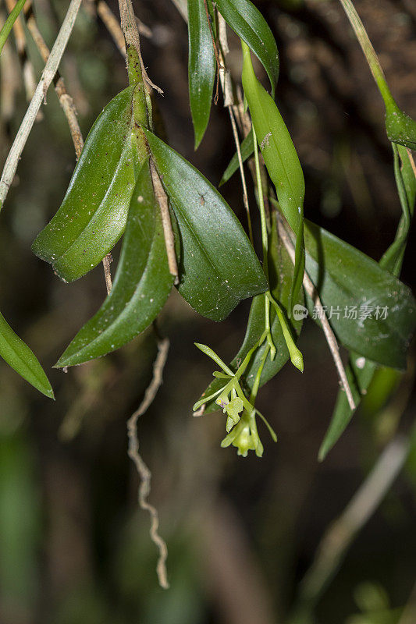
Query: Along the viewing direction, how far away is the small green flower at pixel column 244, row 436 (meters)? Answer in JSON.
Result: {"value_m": 0.230}
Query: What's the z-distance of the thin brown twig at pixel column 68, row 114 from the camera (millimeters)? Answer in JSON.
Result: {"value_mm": 260}
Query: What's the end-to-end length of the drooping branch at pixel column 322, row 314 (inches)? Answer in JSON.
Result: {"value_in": 2.8}
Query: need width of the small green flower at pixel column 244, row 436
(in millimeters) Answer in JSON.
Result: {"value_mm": 15}
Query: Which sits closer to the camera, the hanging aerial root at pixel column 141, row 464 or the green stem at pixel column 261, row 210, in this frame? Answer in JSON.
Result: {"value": "green stem"}
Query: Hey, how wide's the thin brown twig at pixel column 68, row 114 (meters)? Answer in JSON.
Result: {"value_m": 0.004}
